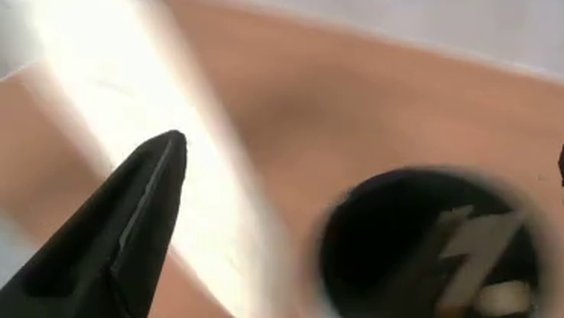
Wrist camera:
### What distance is the surface at (494, 95) from the camera at? A rough figure will do. Answer in a sentence.
The surface at (494, 95) is at a depth of 27 in.

### how far away is the surface at (494, 95) from the holder near (434, 292)
A rough figure will do. Answer in a sentence.
Between the holder near (434, 292) and the surface at (494, 95), the distance is 20 in.

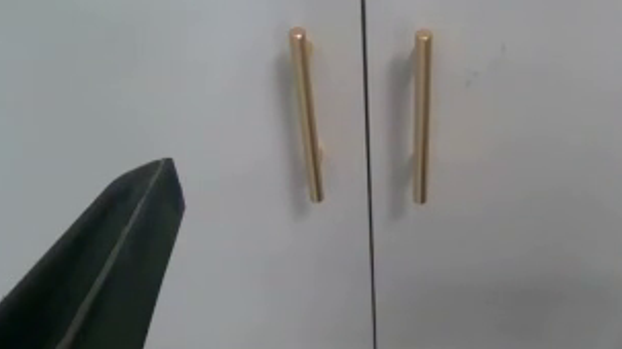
### What distance is the cabinet doors near (358, 241) from the camera at? A rough figure will do. Answer in a sentence.
The cabinet doors near (358, 241) is at a depth of 23 in.

### how far away is the cabinet doors near (358, 241) from the surface at (368, 317)
A rough figure will do. Answer in a sentence.
Between the surface at (368, 317) and the cabinet doors near (358, 241), the distance is 5 in.

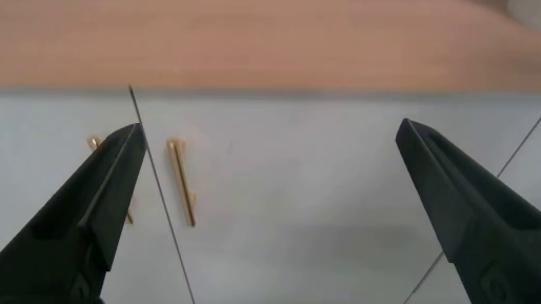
### What distance is the surface at (338, 190) from the camera at? A rough figure will do. Answer in a sentence.
The surface at (338, 190) is at a depth of 16 in.

### how far away is the cabinet doors near (334, 197) from the surface at (66, 129)
A rough figure will do. Answer in a sentence.
Between the surface at (66, 129) and the cabinet doors near (334, 197), the distance is 12 in.

